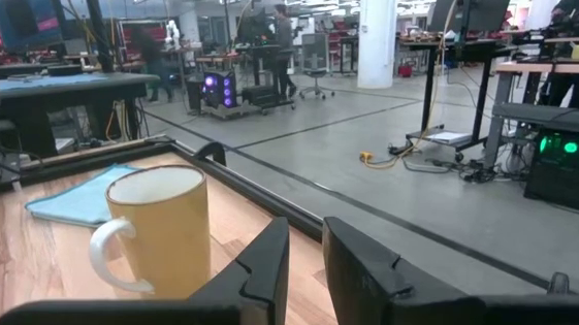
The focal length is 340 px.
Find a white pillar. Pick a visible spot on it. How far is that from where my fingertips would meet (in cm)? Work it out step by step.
Where the fingertips would meet: at (304, 227), depth ~ 10.9 cm
White pillar: at (376, 28), depth ~ 502.6 cm
Ahead = object depth - fingertip depth = 502.6 - 10.9 = 491.7 cm
Right of the fingertips ~ 156.1 cm
Down from the fingertips ~ -217.1 cm
Distance = sqrt(ahead**2 + right**2 + down**2) = sqrt(491.7**2 + 156.1**2 + (-217.1)**2) = 559.7 cm
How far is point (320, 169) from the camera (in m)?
2.853
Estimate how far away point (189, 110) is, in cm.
518.9
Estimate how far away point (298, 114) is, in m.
4.710
